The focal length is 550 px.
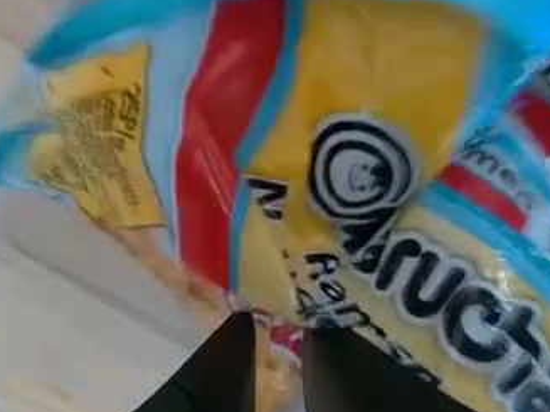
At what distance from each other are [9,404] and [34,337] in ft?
0.11

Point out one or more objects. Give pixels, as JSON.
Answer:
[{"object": "top blue-and-yellow packet", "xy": [357, 190]}]

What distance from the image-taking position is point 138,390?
8.70 inches

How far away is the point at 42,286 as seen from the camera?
0.20 metres

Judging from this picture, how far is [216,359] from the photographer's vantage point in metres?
0.08

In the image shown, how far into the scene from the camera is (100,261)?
19.7cm

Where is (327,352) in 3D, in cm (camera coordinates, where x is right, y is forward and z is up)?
(0.8, 8.6, -2.3)

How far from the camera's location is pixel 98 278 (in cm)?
20.0

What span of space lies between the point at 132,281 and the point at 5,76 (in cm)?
8.4

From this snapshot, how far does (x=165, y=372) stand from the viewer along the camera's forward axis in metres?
0.22

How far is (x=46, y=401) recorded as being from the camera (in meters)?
0.21

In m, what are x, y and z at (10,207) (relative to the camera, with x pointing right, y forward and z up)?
(-0.094, 0.185, -0.001)

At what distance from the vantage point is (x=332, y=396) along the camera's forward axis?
0.08 meters
